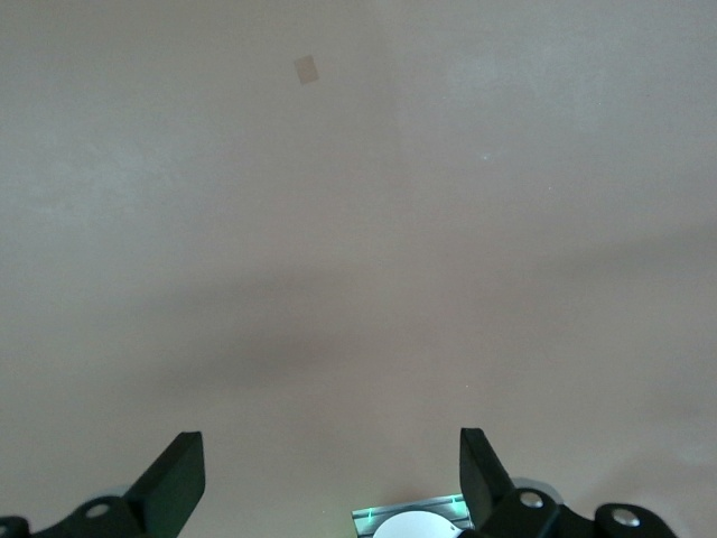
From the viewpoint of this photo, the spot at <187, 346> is 24.3 inches away.
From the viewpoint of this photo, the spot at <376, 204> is 22.1 inches away.
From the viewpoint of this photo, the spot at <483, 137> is 21.2 inches away.
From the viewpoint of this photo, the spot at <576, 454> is 25.3 inches away.
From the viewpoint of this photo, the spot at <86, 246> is 23.1 inches away.
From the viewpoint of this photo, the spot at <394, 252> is 22.7 inches away.
